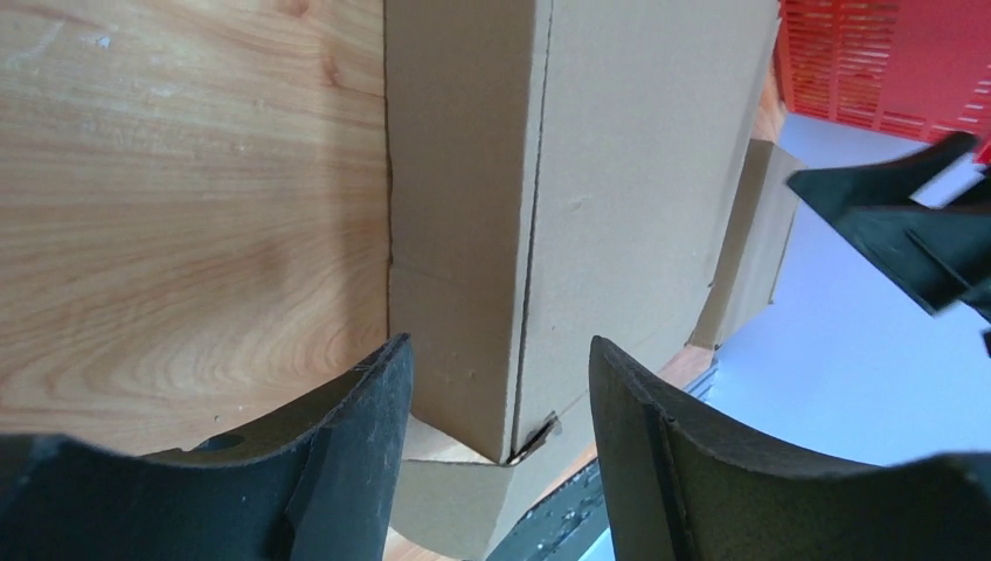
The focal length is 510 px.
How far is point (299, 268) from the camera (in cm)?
16.3
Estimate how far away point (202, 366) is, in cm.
14.6
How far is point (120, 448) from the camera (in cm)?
13.4
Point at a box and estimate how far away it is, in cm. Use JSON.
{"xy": [573, 105], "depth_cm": 15.4}
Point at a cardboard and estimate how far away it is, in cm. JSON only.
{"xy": [755, 244], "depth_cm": 47.6}
